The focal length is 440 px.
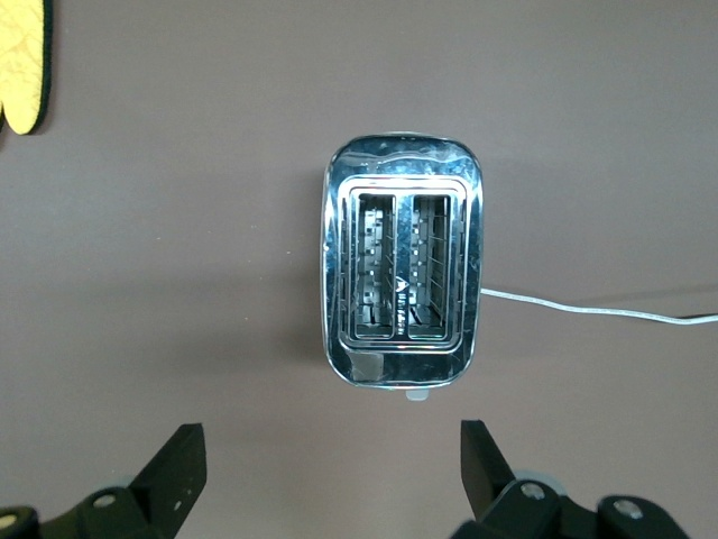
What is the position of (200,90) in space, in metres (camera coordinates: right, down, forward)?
(-0.211, -0.237, 0.565)

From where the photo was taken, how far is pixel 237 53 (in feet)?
1.84

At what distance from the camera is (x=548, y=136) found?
1.872 ft

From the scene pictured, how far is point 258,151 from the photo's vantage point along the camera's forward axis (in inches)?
22.62

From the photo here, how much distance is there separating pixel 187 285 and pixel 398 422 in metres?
0.35

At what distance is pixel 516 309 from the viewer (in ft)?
1.96

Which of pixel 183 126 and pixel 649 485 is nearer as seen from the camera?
pixel 183 126

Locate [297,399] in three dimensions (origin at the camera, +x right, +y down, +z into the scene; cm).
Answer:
(-9.0, 18.1, 61.5)

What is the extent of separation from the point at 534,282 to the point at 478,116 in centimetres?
23.6

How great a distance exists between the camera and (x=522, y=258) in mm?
590

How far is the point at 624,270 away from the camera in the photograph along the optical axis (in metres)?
0.59

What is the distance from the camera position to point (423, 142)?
402 millimetres

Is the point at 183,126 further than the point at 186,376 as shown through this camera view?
No

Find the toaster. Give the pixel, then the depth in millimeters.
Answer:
[405,275], 415 millimeters

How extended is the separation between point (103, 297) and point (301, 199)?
1.000 ft

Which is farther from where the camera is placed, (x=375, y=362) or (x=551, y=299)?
(x=551, y=299)

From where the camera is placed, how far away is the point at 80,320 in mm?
598

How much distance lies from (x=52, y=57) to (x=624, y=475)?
0.98 m
